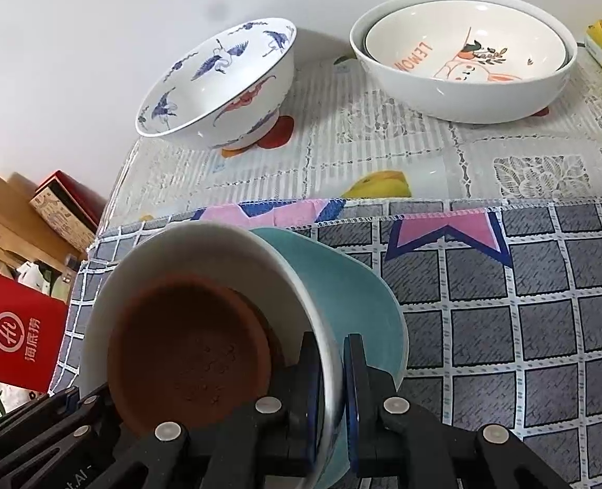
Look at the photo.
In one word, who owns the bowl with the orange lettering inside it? Unknown; the photo can't tell me that.
Quick one: depth of pixel (316, 107), in m? around 0.307 metres
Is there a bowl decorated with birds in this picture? Yes, a white bowl near the back has birds painted on it.
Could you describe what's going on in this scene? A black gripper is closed on the rim of a pale bowl that has a reddish-brown bowl inside it, with a teal dish just behind. They are over a table with a grey checked cloth and a lacy, fruit-patterned cover. More white bowls sit toward the back near a pale wall, and a red item with white Chinese characters is at the left edge.
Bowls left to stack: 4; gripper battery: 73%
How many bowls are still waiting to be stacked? 4 bowls
